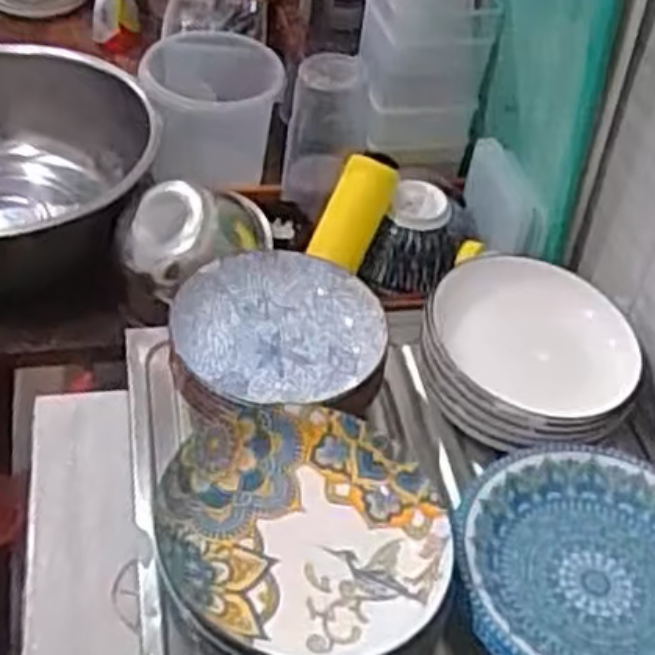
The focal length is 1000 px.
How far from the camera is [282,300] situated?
98.0 cm

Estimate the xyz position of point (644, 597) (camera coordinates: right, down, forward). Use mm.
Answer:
(249, 211, 838)

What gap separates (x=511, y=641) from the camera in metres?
0.777

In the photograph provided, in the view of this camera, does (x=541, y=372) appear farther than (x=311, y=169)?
No

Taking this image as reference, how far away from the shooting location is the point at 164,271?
103.1 cm

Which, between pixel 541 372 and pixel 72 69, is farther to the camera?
pixel 72 69

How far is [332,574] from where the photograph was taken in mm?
784

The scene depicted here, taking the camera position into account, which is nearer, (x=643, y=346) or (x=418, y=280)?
(x=643, y=346)

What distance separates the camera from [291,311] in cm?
97.3

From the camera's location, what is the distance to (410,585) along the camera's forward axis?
783 millimetres

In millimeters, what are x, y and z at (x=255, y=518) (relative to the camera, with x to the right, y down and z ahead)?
(-57, 148, 801)

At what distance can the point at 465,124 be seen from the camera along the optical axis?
1.205 meters

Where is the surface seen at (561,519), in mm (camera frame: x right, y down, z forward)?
(196, 160, 882)

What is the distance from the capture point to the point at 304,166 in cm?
115.0

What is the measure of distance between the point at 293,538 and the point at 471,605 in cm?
14.4

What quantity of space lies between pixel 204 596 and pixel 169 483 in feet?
0.303

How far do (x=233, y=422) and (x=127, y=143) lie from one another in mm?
517

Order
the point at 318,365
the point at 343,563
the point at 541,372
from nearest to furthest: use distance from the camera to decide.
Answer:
the point at 343,563 < the point at 318,365 < the point at 541,372

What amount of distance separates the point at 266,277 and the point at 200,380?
0.509ft

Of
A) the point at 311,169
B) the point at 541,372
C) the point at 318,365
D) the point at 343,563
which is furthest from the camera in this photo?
the point at 311,169

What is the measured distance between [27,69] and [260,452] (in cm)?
64.7

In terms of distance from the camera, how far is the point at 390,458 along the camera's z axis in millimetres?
847

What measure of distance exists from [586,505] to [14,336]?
1.929ft
